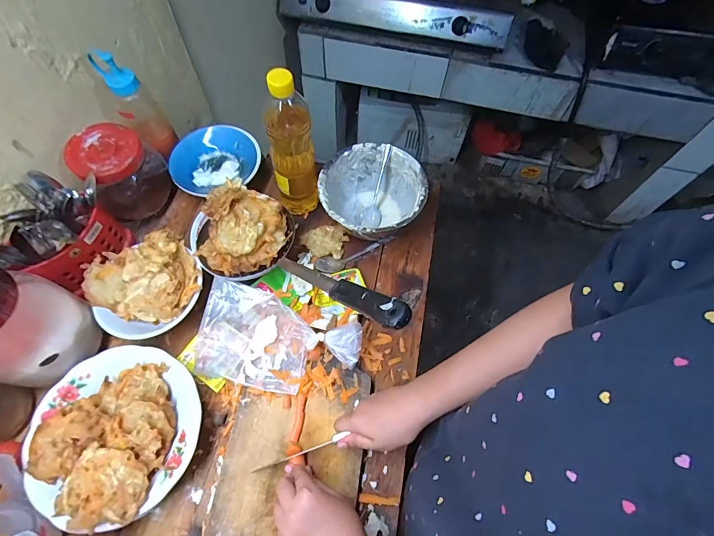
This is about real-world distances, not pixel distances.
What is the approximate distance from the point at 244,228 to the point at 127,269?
7.44 inches

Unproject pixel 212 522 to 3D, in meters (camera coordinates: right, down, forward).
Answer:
(-0.179, 0.316, 0.467)

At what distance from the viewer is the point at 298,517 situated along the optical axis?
39.2cm

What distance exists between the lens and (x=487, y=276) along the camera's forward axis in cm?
150.5

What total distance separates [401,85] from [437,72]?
12.0cm

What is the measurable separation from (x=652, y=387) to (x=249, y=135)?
2.187 feet

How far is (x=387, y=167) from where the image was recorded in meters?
0.669

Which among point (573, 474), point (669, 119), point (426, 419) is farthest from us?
point (669, 119)

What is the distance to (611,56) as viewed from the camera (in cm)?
116.6

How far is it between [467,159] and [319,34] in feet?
2.732

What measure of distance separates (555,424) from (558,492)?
0.129ft

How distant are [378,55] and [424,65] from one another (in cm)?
15.1

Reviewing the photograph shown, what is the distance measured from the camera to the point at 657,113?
1214 mm

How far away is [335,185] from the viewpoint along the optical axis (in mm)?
661

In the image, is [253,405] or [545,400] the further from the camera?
[253,405]

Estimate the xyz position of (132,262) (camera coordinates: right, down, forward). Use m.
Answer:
(-0.338, -0.008, 0.564)

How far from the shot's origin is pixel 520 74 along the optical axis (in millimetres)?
1172

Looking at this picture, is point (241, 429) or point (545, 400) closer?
point (545, 400)

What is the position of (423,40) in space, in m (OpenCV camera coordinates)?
(0.205, -0.700, 1.154)

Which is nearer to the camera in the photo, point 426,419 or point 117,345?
point 426,419

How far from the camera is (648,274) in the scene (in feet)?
0.866

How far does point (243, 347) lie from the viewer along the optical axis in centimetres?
55.9

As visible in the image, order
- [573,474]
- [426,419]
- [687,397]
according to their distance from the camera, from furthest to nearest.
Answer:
[426,419]
[573,474]
[687,397]
